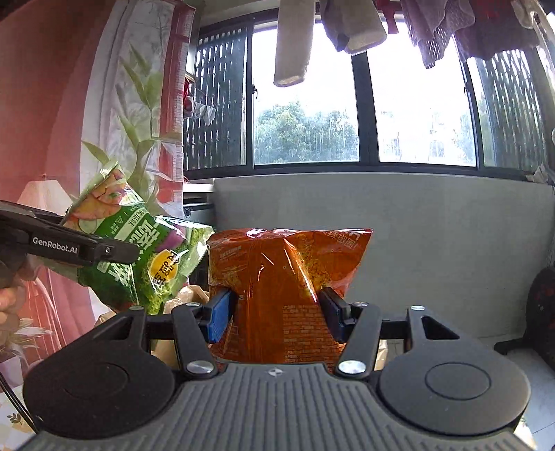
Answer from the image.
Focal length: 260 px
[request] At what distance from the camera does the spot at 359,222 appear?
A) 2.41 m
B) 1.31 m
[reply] B)
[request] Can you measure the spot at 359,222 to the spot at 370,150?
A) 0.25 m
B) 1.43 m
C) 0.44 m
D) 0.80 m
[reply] C)
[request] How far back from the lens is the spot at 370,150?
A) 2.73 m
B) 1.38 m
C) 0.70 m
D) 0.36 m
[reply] B)
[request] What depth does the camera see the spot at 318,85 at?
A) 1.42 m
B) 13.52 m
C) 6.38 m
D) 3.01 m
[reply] A)
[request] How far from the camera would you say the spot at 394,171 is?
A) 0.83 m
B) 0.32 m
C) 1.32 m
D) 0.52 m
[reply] C)
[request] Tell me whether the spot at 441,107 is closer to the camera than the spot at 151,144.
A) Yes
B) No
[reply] B)
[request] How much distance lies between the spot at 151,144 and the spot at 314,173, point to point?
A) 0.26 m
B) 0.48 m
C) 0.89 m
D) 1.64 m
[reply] C)
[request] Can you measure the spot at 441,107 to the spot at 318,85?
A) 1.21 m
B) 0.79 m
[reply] B)
